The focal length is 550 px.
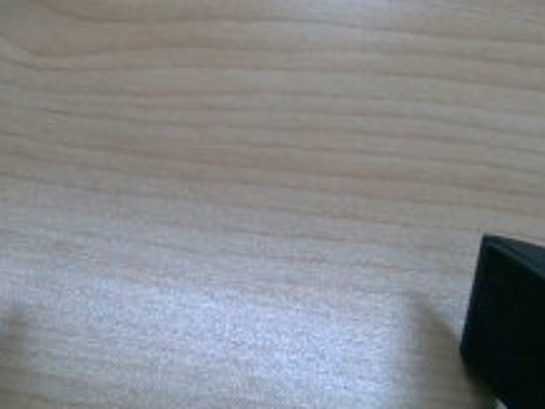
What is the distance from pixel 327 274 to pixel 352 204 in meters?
0.020

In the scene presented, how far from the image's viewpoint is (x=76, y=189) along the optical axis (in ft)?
0.414

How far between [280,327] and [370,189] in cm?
4.3

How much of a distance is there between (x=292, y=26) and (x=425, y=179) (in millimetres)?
61

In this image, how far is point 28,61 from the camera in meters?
0.146

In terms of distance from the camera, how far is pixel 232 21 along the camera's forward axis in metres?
0.164

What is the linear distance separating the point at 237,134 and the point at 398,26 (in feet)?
0.209

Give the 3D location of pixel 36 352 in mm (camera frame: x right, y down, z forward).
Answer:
(-48, 30, 105)

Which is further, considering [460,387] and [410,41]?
[410,41]

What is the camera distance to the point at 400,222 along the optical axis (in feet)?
0.441

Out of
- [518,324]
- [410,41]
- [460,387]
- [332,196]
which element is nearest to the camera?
[518,324]

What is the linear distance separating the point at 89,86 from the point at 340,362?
95 millimetres

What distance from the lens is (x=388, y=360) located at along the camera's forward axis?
11.6cm

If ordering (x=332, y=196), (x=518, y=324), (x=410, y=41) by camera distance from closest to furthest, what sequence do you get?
(x=518, y=324) → (x=332, y=196) → (x=410, y=41)

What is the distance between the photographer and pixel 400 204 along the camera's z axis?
13.7 centimetres

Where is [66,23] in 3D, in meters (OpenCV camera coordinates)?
(-0.060, -0.053, 0.156)

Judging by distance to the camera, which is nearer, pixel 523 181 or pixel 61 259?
pixel 61 259

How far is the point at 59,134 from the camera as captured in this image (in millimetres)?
134

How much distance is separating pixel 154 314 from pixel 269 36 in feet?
0.298

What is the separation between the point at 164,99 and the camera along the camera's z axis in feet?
0.477

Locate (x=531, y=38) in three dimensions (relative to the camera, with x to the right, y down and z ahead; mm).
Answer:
(73, -48, 174)

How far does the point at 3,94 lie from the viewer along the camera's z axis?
139 millimetres

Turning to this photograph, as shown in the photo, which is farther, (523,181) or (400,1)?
(400,1)
